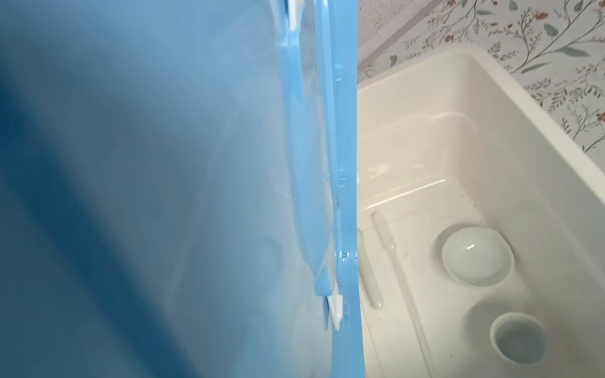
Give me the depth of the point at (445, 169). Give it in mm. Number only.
455
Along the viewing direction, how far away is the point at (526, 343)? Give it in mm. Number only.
322
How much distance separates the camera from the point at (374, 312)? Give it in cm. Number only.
41.0
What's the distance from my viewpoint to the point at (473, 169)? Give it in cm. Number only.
40.5
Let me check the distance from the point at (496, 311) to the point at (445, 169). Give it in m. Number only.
0.163
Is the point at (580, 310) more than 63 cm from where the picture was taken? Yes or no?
no
